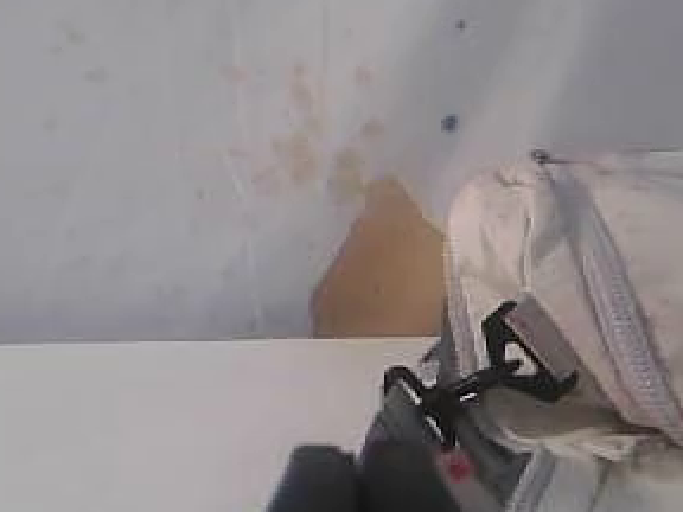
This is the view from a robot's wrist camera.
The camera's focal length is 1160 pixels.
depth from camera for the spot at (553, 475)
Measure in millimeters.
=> around 487 mm
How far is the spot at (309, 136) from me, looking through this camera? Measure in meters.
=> around 0.768 m
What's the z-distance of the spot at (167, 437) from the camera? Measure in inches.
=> around 26.8 in
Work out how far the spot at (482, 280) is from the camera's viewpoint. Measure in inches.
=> around 22.7 in
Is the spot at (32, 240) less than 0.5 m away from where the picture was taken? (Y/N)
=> N
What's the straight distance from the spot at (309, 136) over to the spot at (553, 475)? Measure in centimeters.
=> around 34.6 cm
